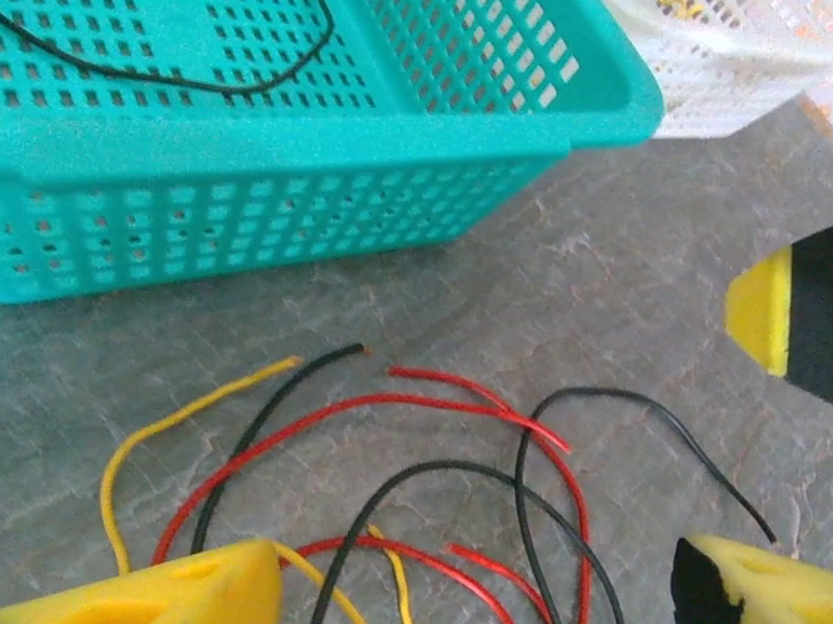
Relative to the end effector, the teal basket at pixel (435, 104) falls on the left.
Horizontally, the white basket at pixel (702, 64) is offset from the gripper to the right.
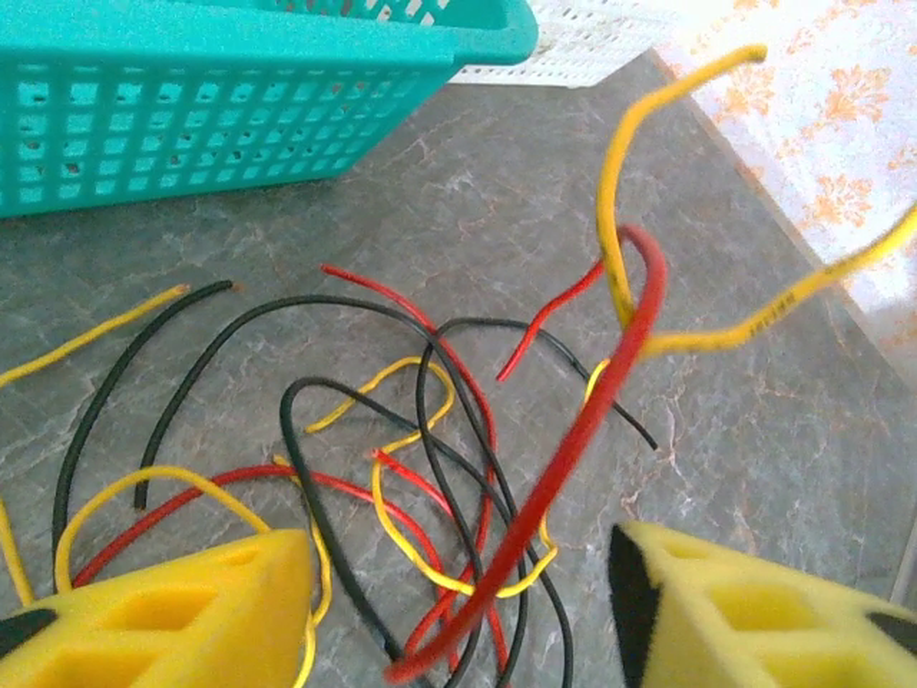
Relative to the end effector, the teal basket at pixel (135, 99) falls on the left.
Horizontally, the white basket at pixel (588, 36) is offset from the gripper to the right.
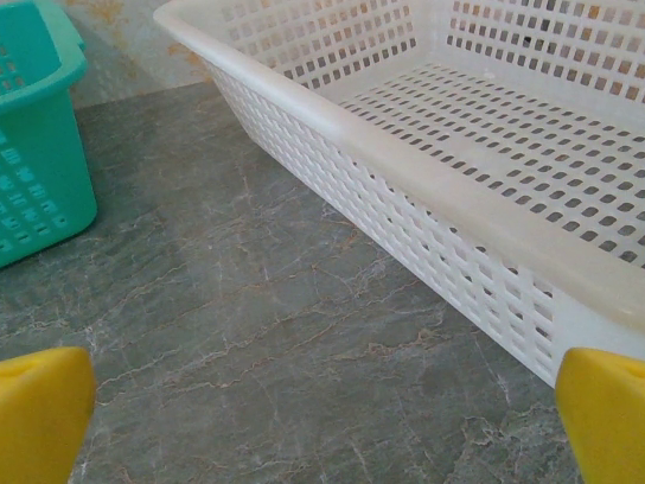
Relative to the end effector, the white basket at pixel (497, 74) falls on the right.
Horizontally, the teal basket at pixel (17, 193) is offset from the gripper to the left.
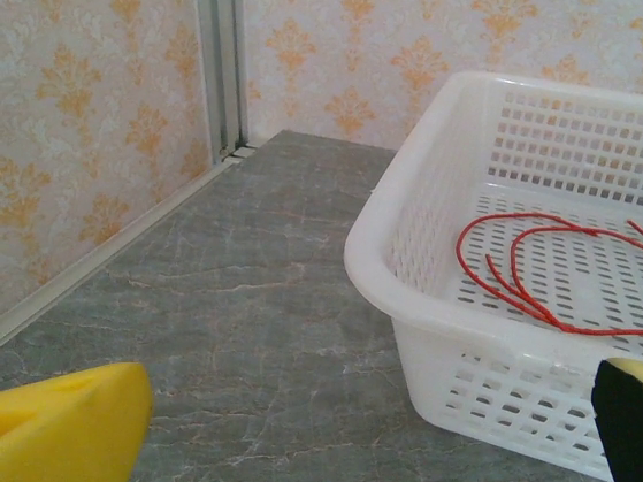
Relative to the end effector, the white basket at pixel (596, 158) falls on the right.
